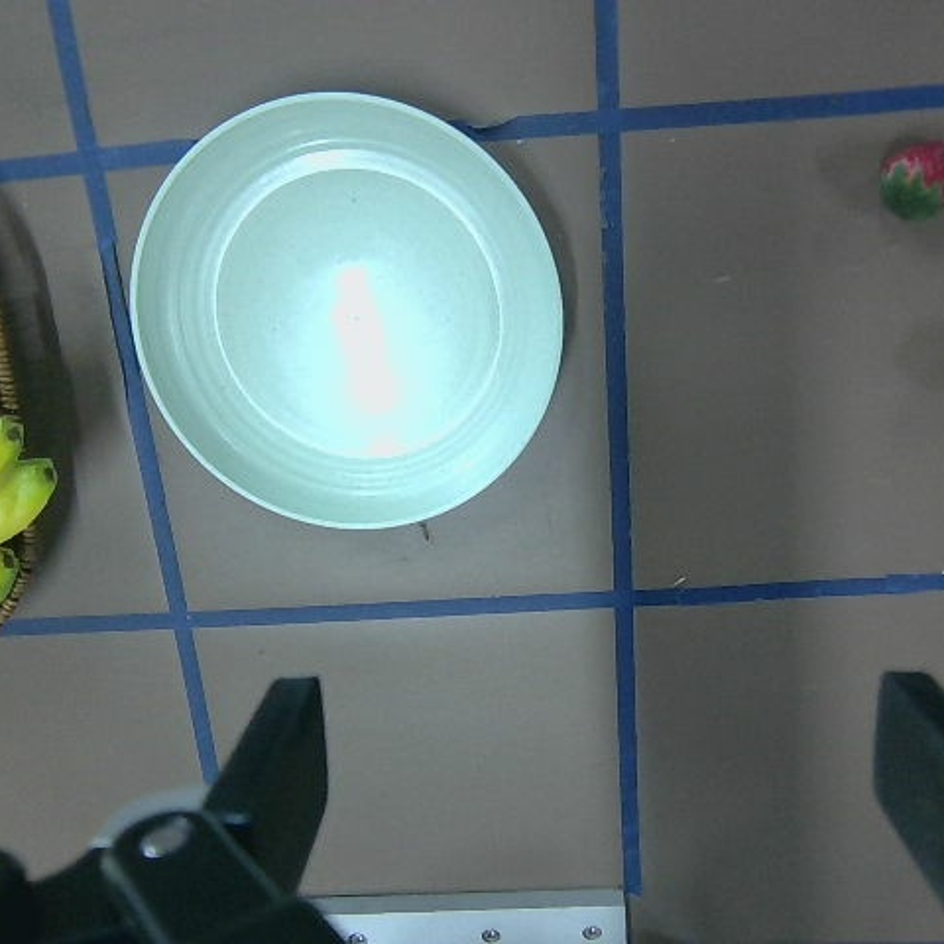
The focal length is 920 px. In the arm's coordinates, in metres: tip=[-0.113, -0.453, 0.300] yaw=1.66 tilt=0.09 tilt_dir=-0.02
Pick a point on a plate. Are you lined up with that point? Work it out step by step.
Plate: at (349, 290)
Going straight down, the gripper lands at: (576, 366)
Error right in the image ≈ -0.106 m
Error up in the image ≈ 0.039 m
Image right, in the arm's axes = (cos(yaw), sin(yaw)) = (cos(1.66), sin(1.66)) = (-0.089, 0.996)
Image up, in the arm's axes = (-sin(yaw), cos(yaw)) = (-0.996, -0.089)
Move = error right · image right + error up · image up = -0.106 · (-0.089, 0.996) + 0.039 · (-0.996, -0.089) = (-0.029, -0.109) m
Goal = tip + move = (-0.113, -0.453) + (-0.029, -0.109) = (-0.142, -0.562) m
Length of the move = √((-0.029)² + (-0.109)²) = 0.113 m
Lined up (within 0.02 m)? 0.113 ≥ 0.02, so no
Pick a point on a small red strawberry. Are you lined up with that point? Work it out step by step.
Small red strawberry: at (917, 176)
Going straight down, the gripper lands at: (576, 366)
Error right in the image ≈ 0.144 m
Error up in the image ≈ 0.084 m
Image right, in the arm's axes = (cos(yaw), sin(yaw)) = (cos(1.66), sin(1.66)) = (-0.089, 0.996)
Image up, in the arm's axes = (-sin(yaw), cos(yaw)) = (-0.996, -0.089)
Move = error right · image right + error up · image up = 0.144 · (-0.089, 0.996) + 0.084 · (-0.996, -0.089) = (-0.096, 0.136) m
Goal = tip + move = (-0.113, -0.453) + (-0.096, 0.136) = (-0.209, -0.317) m
Length of the move = √((-0.096)² + 0.136²) = 0.166 m
Lined up (within 0.02 m)? 0.166 ≥ 0.02, so no
